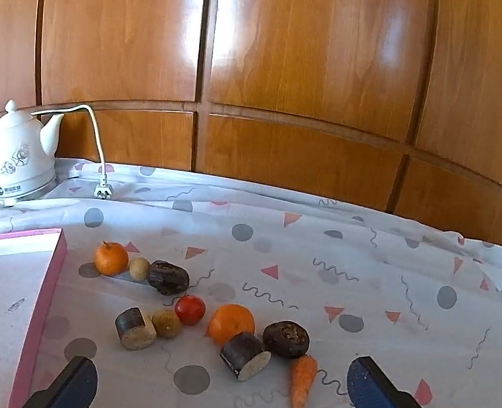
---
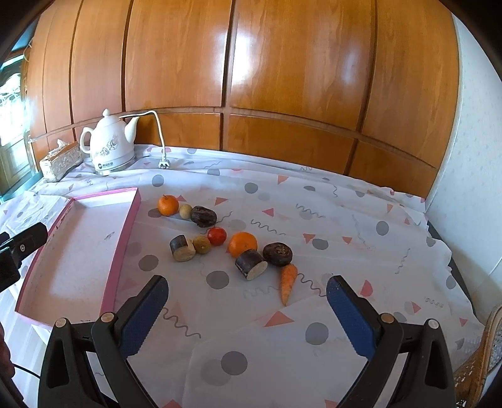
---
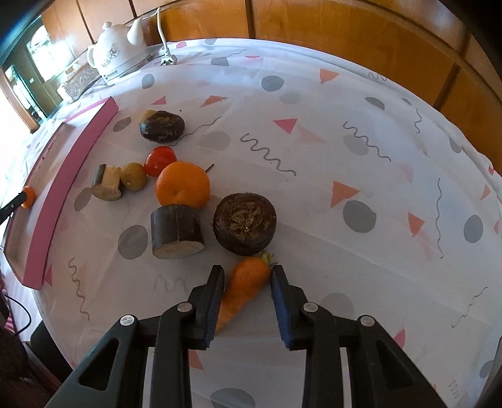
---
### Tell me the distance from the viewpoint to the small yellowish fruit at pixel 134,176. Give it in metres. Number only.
0.146

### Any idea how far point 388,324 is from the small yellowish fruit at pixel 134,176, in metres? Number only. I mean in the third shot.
0.242

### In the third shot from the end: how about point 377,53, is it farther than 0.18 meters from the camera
Yep.

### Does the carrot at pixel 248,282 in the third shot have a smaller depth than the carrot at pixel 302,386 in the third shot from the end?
Yep.

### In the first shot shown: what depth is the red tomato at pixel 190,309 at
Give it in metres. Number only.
0.267

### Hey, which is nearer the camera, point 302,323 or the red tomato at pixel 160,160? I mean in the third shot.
point 302,323

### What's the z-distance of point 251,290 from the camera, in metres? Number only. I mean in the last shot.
0.110

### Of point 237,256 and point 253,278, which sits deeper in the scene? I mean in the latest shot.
point 237,256

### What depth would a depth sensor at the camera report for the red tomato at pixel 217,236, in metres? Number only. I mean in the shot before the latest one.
0.286

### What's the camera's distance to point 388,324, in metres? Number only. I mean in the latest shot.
0.101

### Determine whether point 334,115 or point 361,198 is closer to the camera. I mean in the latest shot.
point 361,198

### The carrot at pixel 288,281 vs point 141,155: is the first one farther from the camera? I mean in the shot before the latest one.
Nope.

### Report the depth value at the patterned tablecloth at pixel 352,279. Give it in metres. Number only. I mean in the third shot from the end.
0.389

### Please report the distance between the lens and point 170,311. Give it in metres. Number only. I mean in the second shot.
0.196

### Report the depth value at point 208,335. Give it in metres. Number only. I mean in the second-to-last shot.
0.180

